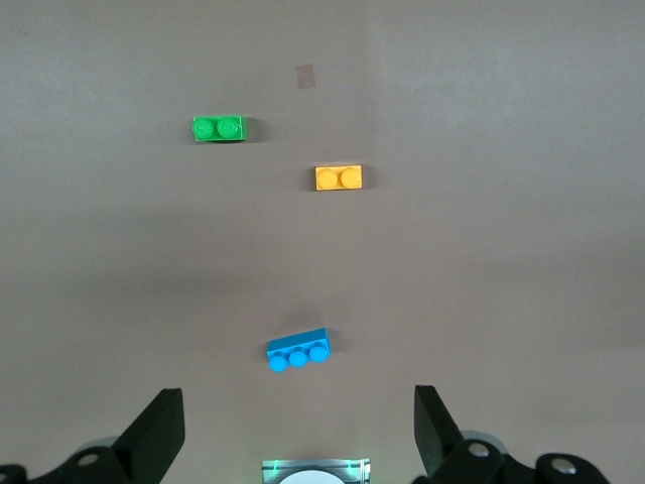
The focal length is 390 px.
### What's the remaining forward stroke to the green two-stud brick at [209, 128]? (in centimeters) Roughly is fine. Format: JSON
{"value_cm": 35}

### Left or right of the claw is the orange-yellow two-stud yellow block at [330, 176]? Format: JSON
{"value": "right"}

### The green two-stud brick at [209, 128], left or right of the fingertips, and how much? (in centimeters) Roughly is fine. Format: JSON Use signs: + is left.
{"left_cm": 14}

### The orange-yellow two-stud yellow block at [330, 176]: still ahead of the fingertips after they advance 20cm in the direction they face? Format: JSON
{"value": true}

